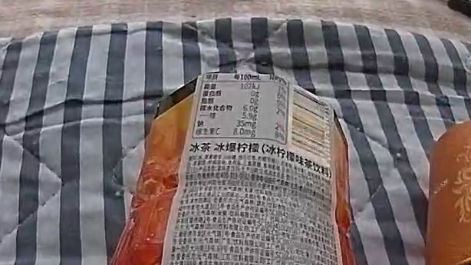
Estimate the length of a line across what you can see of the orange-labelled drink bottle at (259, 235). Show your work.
Actual size ≈ 7.0 cm
Edge pixels: (125, 226), (351, 242)
Size in the image = √((351 - 125)² + (242 - 226)²) = 227 px
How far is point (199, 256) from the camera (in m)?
0.124
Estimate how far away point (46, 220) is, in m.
0.203
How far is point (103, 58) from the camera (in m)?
0.252
